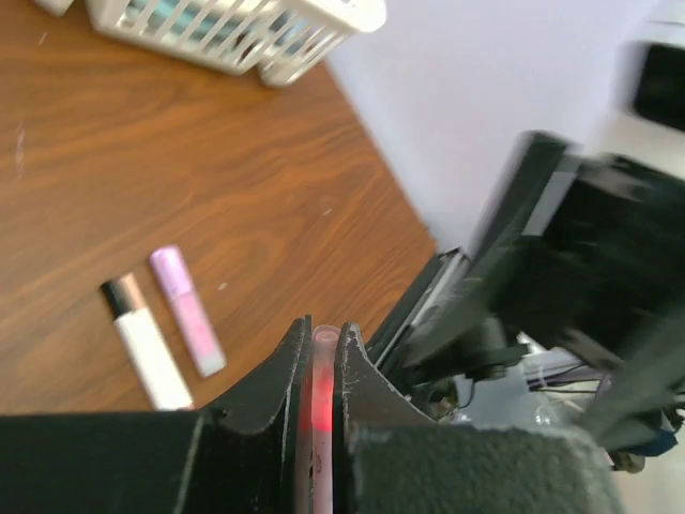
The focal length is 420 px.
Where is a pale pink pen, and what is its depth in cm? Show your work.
Location: (167, 261)
Opposite edges: (161, 248), (214, 373)
Apparent span = √((214 − 161)² + (373 − 248)²) = 136 px
Physical span ≈ 11.6 cm
Depth = focal length × physical span / apparent span = 420 × 11.6 / 136 = 35.8 cm
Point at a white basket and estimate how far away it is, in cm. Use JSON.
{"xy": [279, 36], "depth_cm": 48.1}
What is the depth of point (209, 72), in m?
0.500
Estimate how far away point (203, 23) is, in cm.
42.6
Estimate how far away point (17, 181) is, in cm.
31.0
